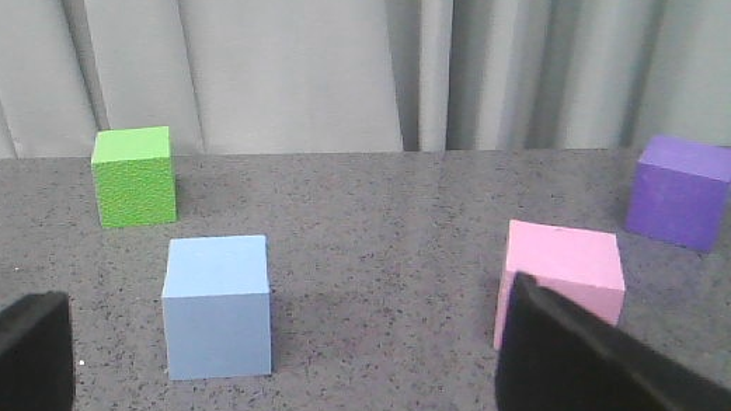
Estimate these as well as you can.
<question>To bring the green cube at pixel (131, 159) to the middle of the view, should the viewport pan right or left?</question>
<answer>left</answer>
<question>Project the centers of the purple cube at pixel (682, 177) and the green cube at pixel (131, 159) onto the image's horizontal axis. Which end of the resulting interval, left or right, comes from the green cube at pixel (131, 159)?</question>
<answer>left</answer>
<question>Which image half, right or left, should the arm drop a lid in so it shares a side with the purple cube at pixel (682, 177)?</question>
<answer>right</answer>
